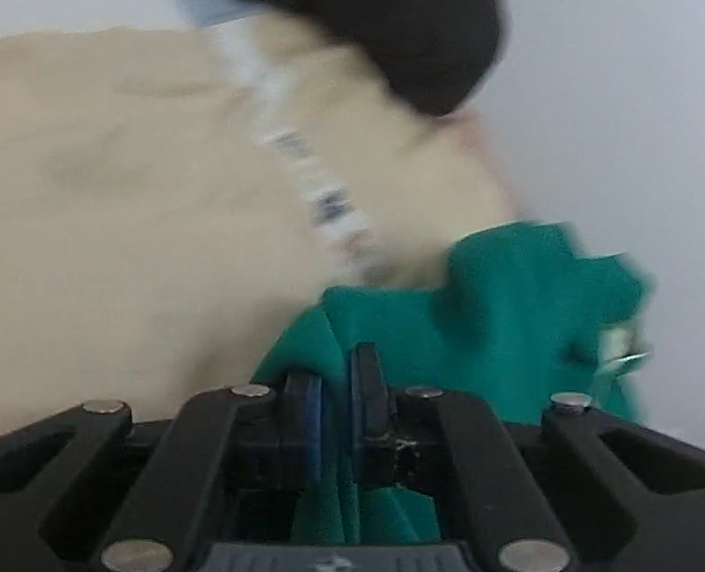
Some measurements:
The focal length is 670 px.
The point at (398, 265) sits 32 centimetres from the camera.
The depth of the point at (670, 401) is 193 centimetres.
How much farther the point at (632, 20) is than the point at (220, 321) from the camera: 123 centimetres.
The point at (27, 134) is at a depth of 13 centimetres.
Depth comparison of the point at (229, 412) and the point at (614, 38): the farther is the point at (614, 38).
